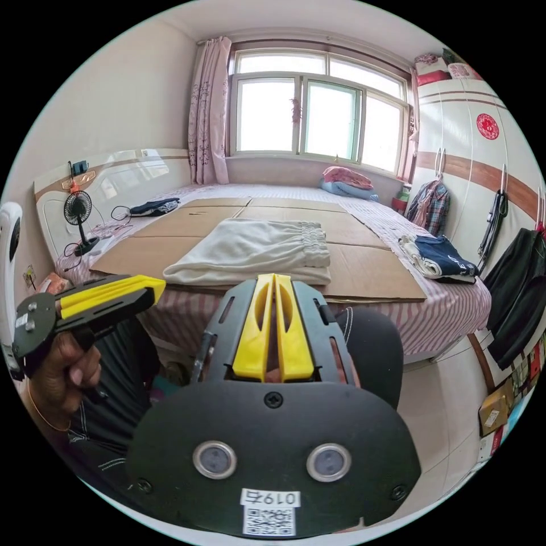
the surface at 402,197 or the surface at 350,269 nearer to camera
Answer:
the surface at 350,269
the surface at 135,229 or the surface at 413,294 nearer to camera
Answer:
the surface at 413,294
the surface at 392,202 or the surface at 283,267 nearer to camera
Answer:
the surface at 283,267
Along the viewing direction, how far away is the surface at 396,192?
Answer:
2.167 m
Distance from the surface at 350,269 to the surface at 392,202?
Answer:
2.942 m
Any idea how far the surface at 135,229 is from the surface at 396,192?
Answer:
3.656 m
